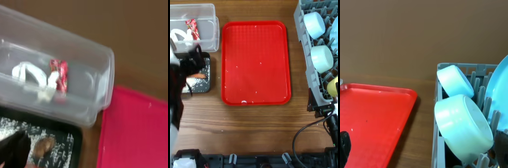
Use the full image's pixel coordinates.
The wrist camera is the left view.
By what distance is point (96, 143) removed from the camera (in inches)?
13.72

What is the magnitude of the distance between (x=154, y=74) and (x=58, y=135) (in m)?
0.431

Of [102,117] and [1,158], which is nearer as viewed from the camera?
[1,158]

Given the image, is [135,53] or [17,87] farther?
[135,53]

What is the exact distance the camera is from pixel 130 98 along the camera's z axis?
45.6 centimetres

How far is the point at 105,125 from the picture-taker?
14.97 inches

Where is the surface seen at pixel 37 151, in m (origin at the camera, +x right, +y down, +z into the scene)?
(-0.087, 0.126, 0.294)

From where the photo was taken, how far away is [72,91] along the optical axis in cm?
41.5

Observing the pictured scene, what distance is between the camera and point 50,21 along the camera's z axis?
19.51 inches

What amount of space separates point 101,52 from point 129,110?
0.181m

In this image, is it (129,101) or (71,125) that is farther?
(129,101)

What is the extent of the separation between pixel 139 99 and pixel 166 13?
26.2 centimetres

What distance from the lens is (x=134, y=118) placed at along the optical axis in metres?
0.414

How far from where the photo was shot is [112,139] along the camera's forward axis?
362mm

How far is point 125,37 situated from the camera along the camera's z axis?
48.2cm

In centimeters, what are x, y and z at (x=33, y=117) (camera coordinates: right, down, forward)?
(-10.2, 6.8, 32.4)

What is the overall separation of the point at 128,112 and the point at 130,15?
0.926ft
